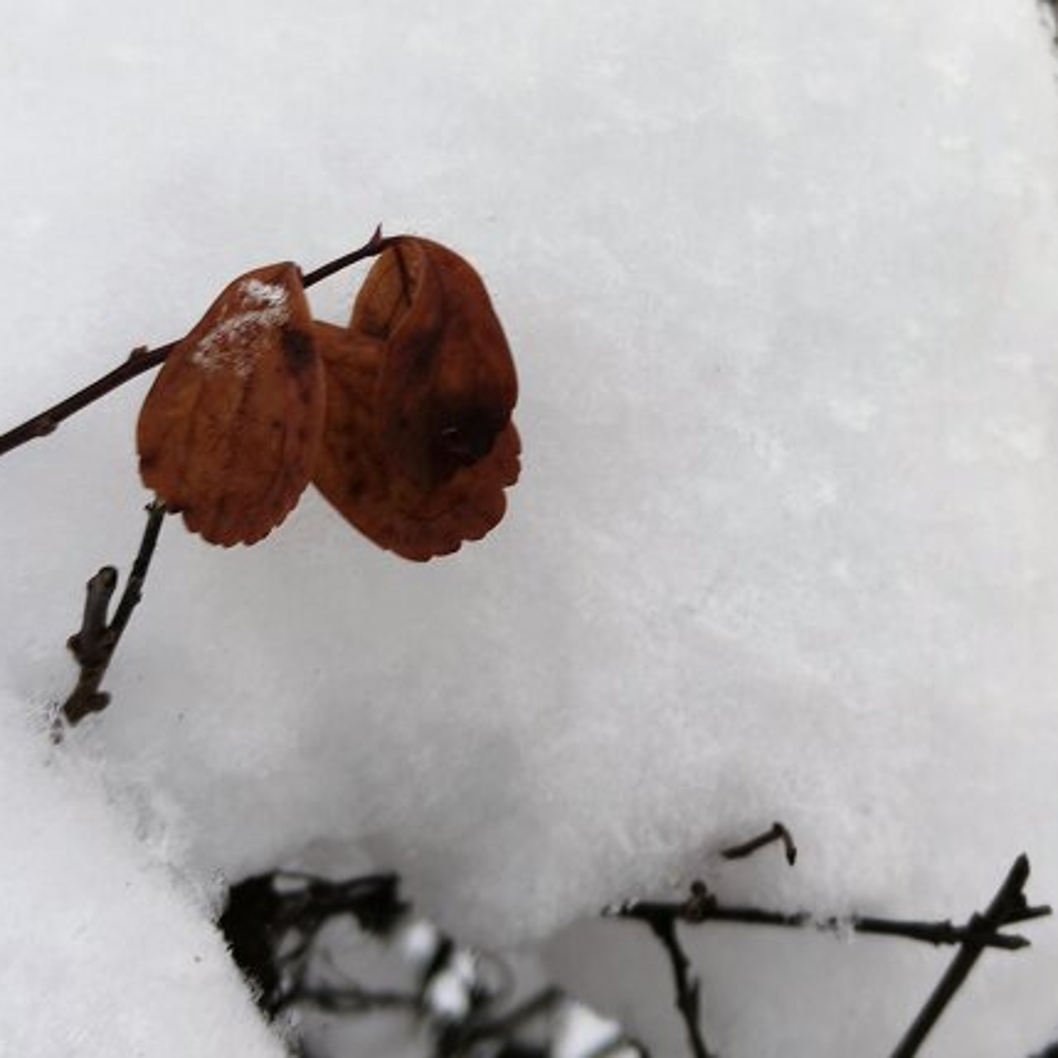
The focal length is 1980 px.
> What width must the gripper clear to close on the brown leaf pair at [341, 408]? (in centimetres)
3.5
